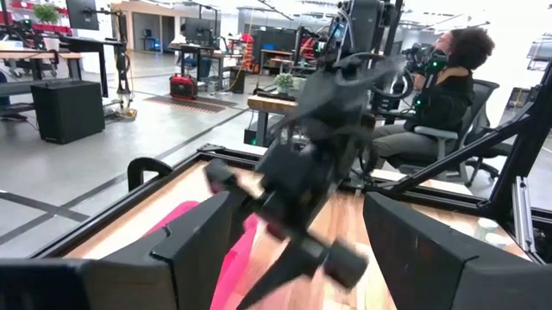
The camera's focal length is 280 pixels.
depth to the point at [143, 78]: 5.3 m.
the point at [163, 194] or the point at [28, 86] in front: The point at [163, 194].
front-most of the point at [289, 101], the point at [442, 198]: The point at [442, 198].
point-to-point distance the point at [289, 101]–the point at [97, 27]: 3.2 m.
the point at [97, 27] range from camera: 3.6 m.
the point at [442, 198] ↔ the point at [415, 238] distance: 0.7 m.
